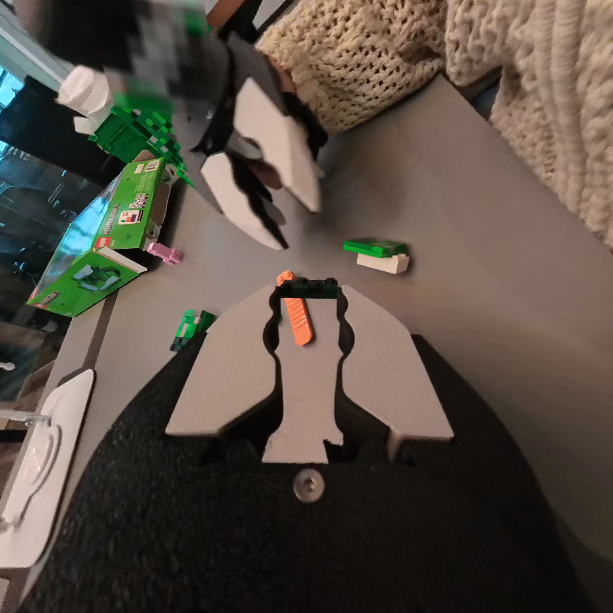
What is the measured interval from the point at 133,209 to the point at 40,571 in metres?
0.468

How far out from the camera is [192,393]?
7.1 cm

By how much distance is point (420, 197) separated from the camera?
200 mm

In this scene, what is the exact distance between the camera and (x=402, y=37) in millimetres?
217

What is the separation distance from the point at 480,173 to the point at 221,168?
183 millimetres

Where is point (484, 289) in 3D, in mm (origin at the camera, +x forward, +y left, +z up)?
(152, -105, 10)

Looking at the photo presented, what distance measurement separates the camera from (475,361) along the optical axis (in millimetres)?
140

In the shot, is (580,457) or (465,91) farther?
(465,91)

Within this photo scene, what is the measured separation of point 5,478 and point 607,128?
3.594m

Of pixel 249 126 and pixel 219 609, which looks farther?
pixel 249 126

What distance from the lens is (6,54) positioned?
272.4 cm

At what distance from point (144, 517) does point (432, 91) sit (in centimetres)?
33.6

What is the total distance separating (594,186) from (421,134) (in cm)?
14.3

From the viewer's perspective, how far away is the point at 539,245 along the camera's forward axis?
14.5cm

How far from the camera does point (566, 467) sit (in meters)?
0.109

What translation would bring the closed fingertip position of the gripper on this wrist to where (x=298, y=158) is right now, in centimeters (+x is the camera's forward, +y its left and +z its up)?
(0.7, 0.5, 7.8)

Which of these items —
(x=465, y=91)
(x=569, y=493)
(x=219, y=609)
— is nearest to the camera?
(x=219, y=609)

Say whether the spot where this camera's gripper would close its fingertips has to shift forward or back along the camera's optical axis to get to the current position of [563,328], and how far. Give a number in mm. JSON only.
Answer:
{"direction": "back", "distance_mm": 18}

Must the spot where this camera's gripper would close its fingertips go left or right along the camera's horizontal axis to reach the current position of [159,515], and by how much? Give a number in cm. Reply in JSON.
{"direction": "left", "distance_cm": 2.7}

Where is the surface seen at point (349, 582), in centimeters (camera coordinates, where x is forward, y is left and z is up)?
(3.9, -0.7, -4.2)

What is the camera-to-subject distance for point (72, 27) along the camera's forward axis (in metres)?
0.127

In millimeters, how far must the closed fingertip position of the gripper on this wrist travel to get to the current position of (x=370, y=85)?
226

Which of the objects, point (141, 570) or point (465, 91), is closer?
point (141, 570)

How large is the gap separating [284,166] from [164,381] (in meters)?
0.133

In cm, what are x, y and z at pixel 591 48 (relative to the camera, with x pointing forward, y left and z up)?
(9.0, -10.0, 9.1)

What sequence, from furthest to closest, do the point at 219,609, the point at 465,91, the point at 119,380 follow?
the point at 119,380, the point at 465,91, the point at 219,609

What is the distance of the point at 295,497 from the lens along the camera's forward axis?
0.157ft
